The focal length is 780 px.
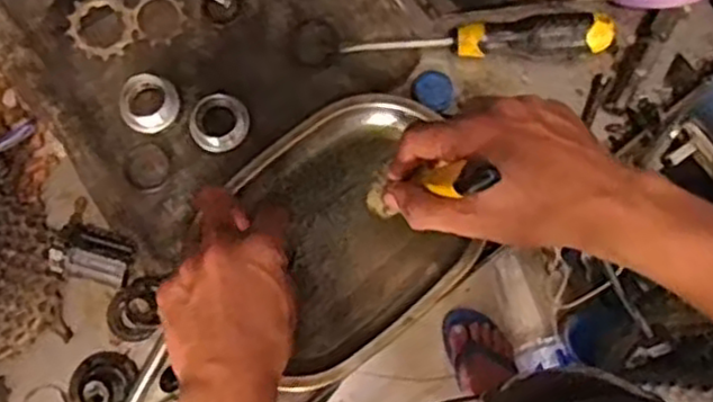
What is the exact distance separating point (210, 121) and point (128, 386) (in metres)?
0.198

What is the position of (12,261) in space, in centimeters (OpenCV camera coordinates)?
(-23.4, 4.1, 52.6)

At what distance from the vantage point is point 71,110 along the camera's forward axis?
57.2 cm

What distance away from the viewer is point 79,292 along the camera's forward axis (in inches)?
22.23

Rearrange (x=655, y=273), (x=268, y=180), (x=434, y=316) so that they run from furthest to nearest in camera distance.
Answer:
(x=434, y=316), (x=268, y=180), (x=655, y=273)

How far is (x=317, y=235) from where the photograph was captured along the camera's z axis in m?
0.576

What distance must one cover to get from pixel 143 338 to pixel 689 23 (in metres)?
0.476

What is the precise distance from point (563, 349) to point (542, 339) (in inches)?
1.55

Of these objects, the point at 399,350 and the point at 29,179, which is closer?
the point at 29,179

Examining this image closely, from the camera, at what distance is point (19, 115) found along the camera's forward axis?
22.77 inches

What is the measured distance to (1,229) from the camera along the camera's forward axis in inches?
20.89

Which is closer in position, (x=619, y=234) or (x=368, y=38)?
(x=619, y=234)

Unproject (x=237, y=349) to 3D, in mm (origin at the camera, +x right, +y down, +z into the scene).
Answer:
(-69, 86, 450)

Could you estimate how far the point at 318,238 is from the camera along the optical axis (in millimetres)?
576

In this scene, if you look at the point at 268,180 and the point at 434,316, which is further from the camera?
the point at 434,316

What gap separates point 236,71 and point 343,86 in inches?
3.20

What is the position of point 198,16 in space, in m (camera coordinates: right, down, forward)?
(-0.121, -0.141, 0.595)

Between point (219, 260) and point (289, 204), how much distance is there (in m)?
0.116

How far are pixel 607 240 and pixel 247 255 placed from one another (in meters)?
0.205

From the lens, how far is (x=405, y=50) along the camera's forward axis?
593mm

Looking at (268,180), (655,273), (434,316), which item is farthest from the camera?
(434,316)

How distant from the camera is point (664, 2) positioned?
1.940 feet

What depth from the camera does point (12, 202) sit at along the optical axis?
0.553 meters
